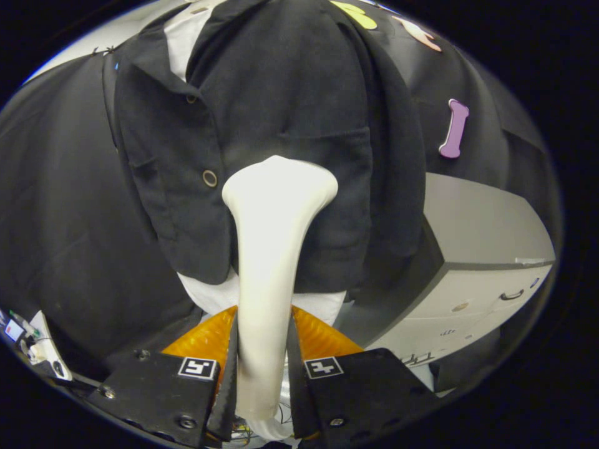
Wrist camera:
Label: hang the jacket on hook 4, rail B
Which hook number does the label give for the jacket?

The label says hook 4.

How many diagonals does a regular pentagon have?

A regular pentagon has five diagonals.

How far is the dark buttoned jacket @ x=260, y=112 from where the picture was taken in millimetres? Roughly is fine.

161 millimeters

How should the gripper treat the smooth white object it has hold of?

Keep a steady, gentle grip on its narrow part and move slowly so it doesn't slip out or knock into anything.

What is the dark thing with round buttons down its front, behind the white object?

It is a dark jacket.

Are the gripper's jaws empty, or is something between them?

They are closed around a smooth white object.

